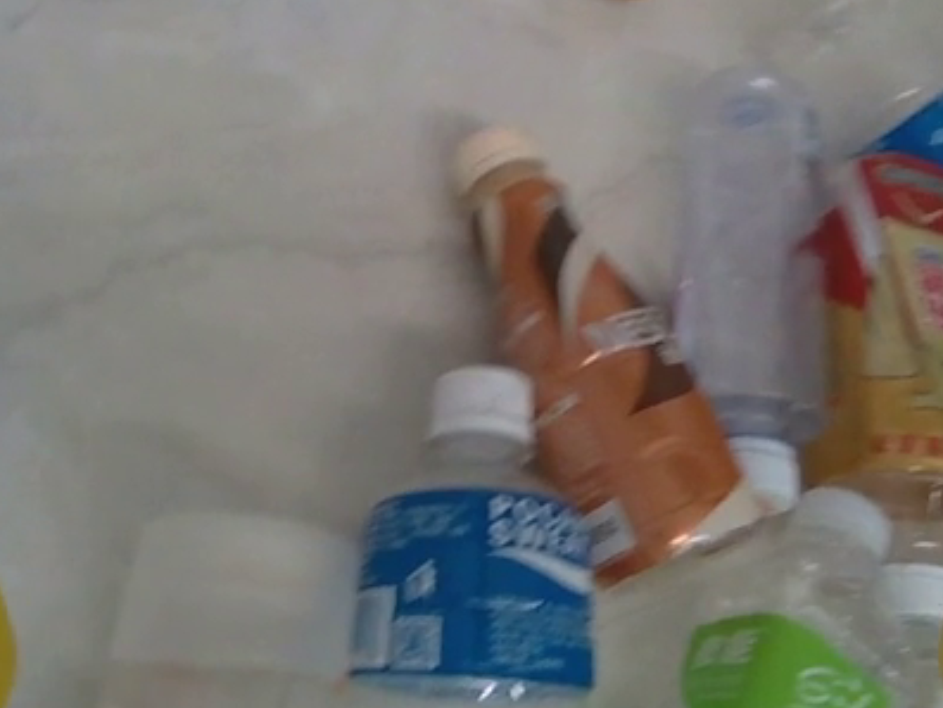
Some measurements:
Which way would a fan aimed from the blue label seen at <473, 573> at the white cap seen at <231, 590> push the air, left or right as seen by the camera?
Left
Someone facing the camera is told to glance toward the white cap seen at <231, 590>. With 12 o'clock straight ahead, should they glance nearer 9 o'clock or 3 o'clock?
3 o'clock
